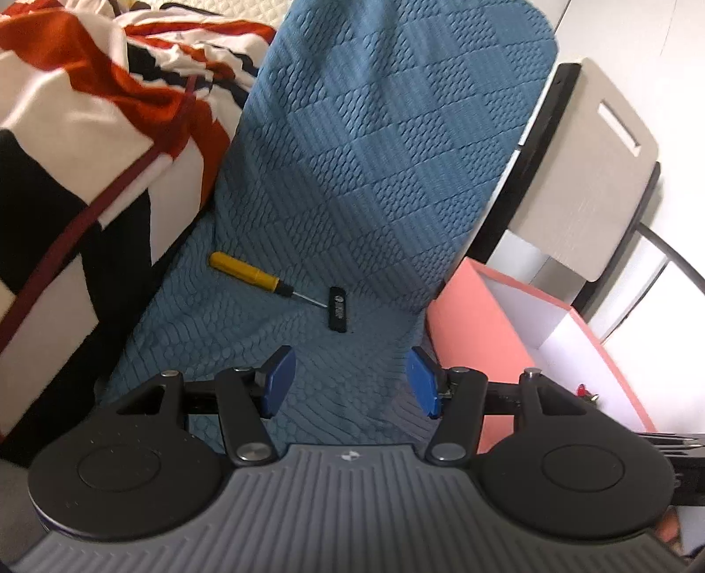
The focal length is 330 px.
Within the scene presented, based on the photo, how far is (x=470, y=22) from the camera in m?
0.318

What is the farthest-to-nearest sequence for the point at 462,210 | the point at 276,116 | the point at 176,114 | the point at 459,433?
1. the point at 462,210
2. the point at 276,116
3. the point at 176,114
4. the point at 459,433

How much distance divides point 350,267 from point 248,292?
149mm

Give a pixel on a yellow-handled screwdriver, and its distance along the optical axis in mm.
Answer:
(250, 275), 402 mm

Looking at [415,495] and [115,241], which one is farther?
[115,241]

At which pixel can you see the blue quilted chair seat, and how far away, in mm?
(317, 366), 348 mm

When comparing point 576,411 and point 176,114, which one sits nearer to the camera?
point 576,411

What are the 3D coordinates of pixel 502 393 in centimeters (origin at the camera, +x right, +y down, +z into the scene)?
(4.7, 3.6, 9.3)

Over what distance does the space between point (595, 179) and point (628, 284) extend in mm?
281

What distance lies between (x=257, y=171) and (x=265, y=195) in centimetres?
3.3

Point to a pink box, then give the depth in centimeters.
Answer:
(466,318), 42.4 centimeters

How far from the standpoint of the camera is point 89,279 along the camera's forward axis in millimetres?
181

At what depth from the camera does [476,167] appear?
1.365 feet

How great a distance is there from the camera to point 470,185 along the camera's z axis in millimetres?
428

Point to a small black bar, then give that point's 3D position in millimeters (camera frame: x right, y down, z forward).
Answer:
[338,308], at (-21, 38, 435)

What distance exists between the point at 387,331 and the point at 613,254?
515 millimetres

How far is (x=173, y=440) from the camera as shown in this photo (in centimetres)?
5.9

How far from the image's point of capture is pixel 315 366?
13.66 inches

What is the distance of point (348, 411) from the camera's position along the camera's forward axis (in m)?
0.308

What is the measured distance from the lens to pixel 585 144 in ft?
1.353

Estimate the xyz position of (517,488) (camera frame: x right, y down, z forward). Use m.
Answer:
(0.030, 0.039, 0.047)
